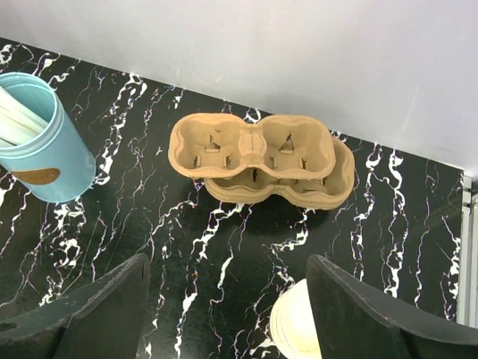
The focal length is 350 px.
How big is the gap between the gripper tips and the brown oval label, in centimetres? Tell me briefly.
About 39.2 cm straight-line.

